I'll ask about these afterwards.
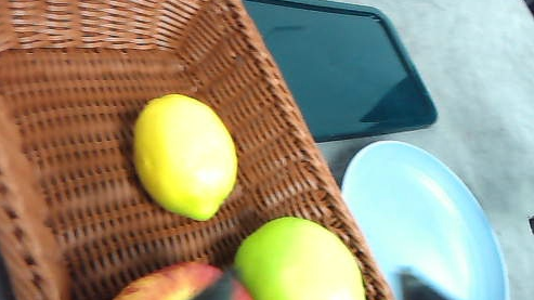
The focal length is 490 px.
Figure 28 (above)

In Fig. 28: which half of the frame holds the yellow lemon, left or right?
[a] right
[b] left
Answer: b
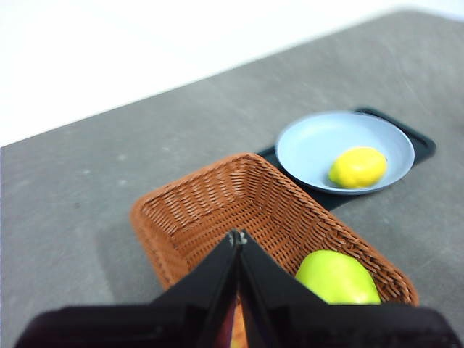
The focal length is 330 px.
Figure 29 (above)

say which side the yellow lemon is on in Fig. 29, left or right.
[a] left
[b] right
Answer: b
